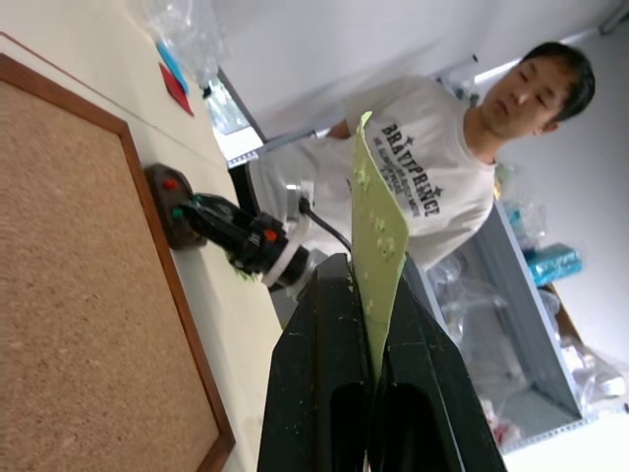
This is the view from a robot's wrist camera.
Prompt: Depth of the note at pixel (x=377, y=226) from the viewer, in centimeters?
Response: 6.7 cm.

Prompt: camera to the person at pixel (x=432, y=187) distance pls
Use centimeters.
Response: 98.7 cm.

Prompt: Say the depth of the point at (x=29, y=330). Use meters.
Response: 0.172 m.

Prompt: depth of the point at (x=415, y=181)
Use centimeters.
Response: 98.2 cm.

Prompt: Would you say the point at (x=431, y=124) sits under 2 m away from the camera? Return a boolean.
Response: True

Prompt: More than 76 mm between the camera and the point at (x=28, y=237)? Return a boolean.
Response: True

